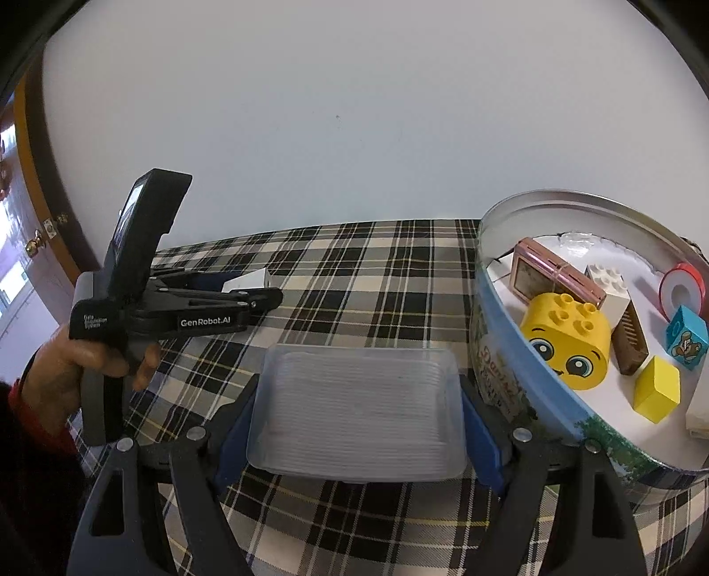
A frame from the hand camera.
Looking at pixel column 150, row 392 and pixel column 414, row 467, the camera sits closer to pixel column 414, row 467.
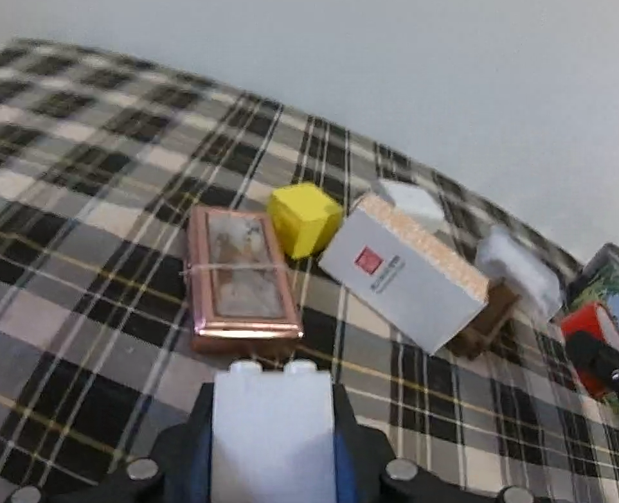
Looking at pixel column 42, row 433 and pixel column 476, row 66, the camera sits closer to pixel column 42, row 433.
